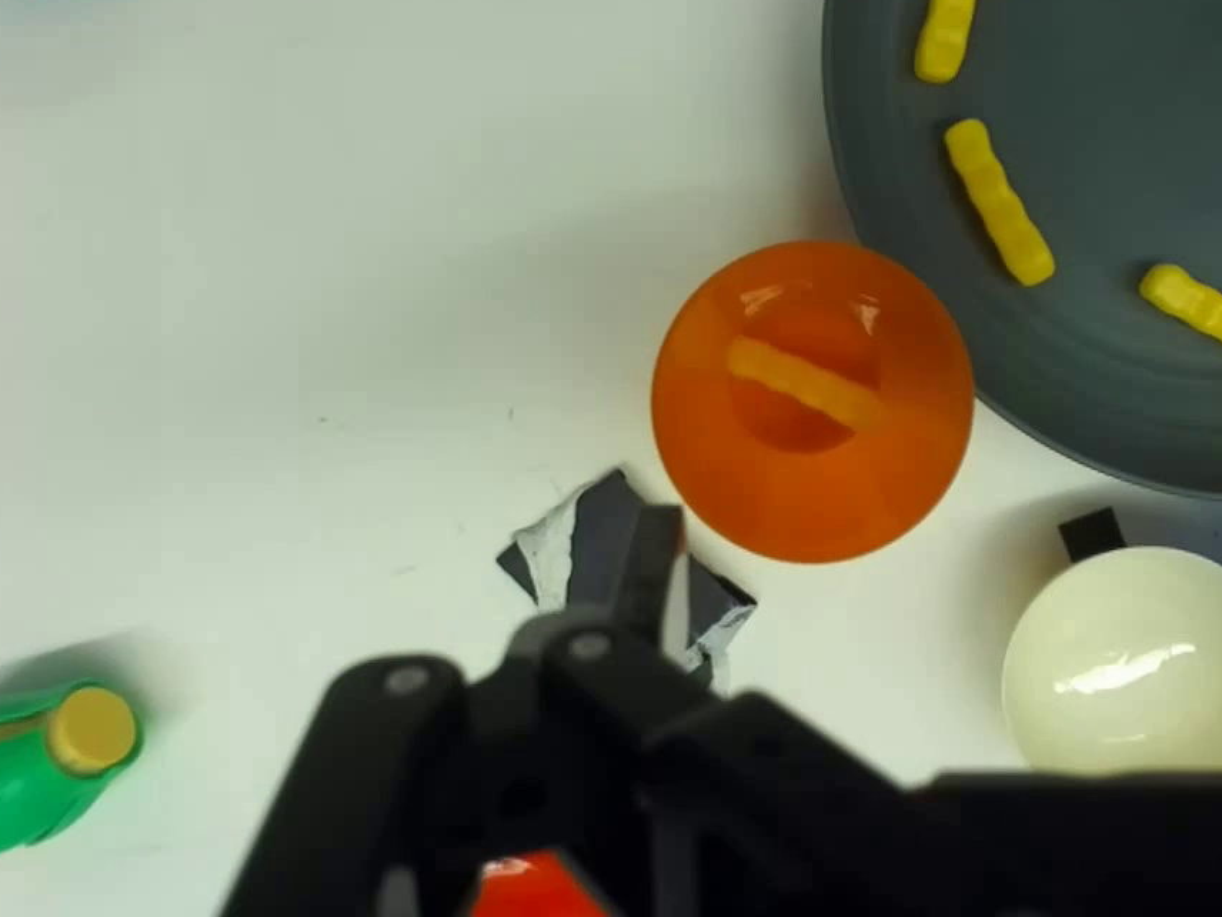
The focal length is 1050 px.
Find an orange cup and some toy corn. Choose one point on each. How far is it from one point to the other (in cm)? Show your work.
Orange cup: at (813, 504), depth ≈ 25.5 cm
Toy corn: at (20, 776), depth ≈ 30.7 cm
Gap across the image ≈ 24.4 cm
Depth gap = 30.7 − 25.5 = 5.2 cm
Straight-line distance = √(gap across the image² + depth gap²) = √(24.4² + 5.2²) = 24.9 cm
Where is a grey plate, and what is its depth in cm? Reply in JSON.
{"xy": [1212, 103], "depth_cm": 31.5}
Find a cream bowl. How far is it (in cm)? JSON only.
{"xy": [1145, 666], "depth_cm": 32.3}
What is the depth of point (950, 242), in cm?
31.7
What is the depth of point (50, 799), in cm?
31.0
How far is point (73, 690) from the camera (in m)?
0.321
